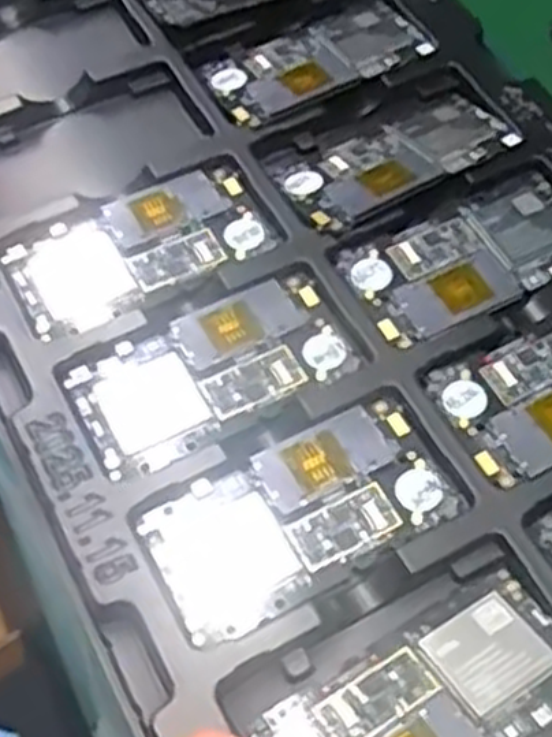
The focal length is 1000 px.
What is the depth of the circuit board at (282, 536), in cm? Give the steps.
Edges: (166, 591), (423, 445)
Real size ≈ 12.5 cm
Apparent size = √((423 − 166)² + (591 − 445)²) = 296 px
Distance = focal length × real size ÷ apparent size = 1000 × 12.5 ÷ 296 = 42.2 cm
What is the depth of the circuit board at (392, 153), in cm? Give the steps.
Edges: (287, 199), (481, 104)
Real size ≈ 11.5 cm
Apparent size = √((481 − 287)² + (199 − 104)²) = 216 px
Distance = focal length × real size ÷ apparent size = 1000 × 11.5 ÷ 216 = 53.2 cm
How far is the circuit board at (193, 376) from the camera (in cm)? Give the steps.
Edges: (85, 432), (329, 308)
Real size ≈ 12.6 cm
Apparent size = √((329 − 85)² + (432 − 308)²) = 274 px
Distance = focal length × real size ÷ apparent size = 1000 × 12.6 ÷ 274 = 46.0 cm
